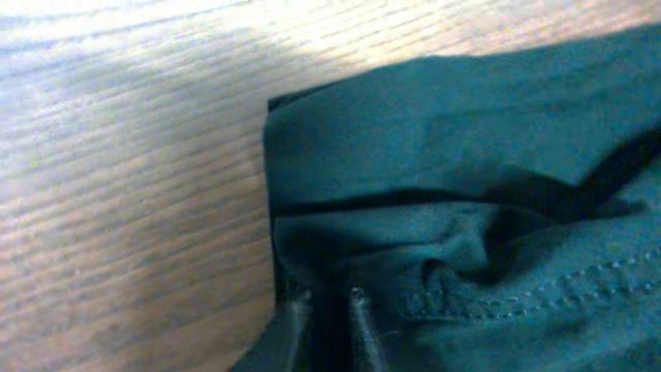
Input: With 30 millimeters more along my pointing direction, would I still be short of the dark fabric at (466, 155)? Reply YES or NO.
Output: YES
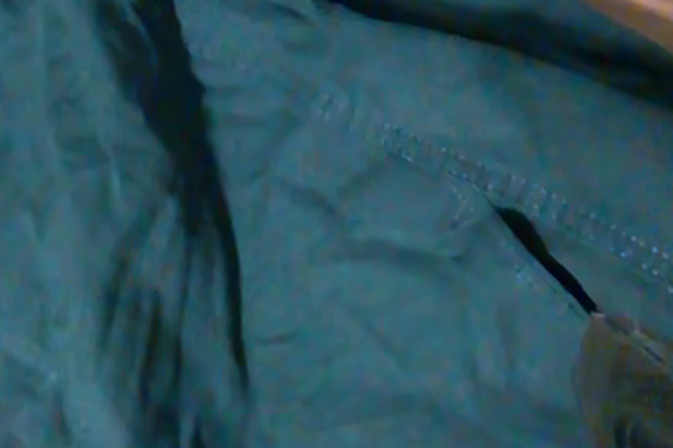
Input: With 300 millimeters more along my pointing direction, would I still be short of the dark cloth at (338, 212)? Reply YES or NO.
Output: NO
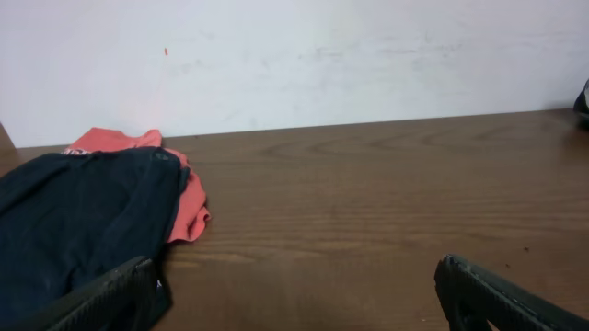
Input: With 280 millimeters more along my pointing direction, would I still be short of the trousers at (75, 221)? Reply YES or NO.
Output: NO
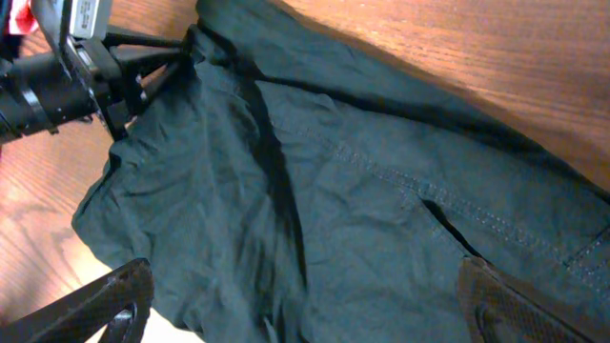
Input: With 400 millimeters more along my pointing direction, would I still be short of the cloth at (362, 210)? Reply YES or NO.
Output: NO
